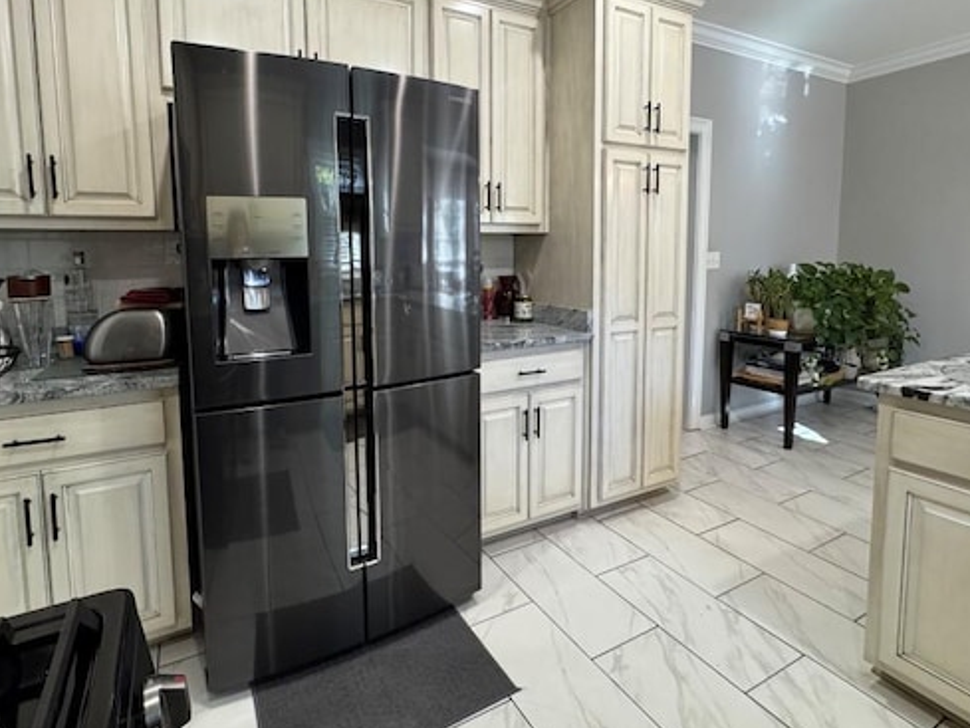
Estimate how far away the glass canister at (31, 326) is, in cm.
177.9
